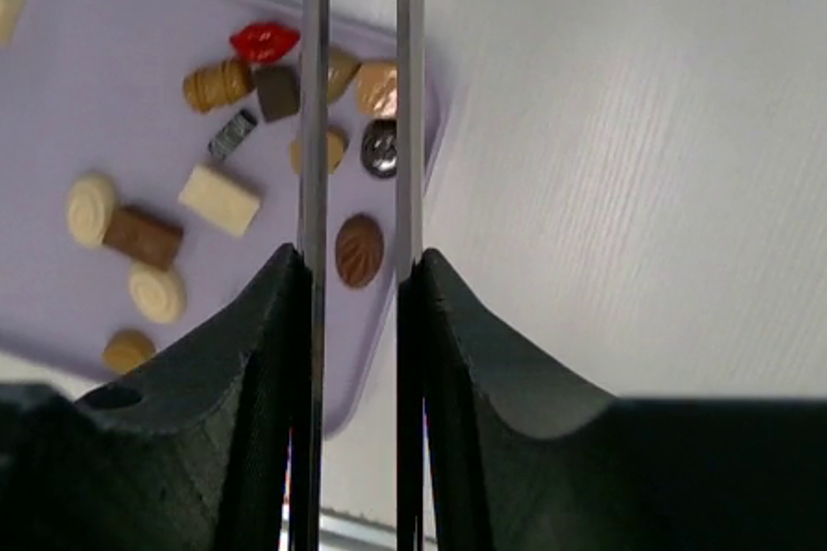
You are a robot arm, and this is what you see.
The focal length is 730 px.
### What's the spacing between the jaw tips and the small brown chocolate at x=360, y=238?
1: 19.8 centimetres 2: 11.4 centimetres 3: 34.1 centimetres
1

